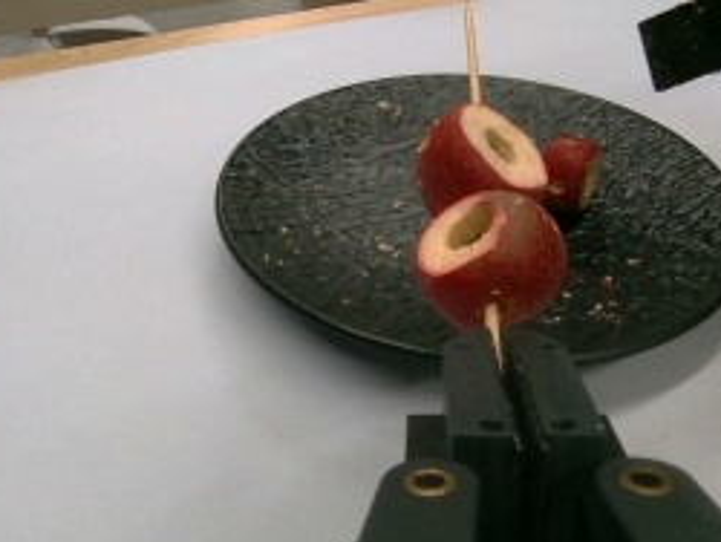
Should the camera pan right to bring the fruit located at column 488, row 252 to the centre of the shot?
Yes
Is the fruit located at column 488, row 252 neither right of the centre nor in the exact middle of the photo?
No
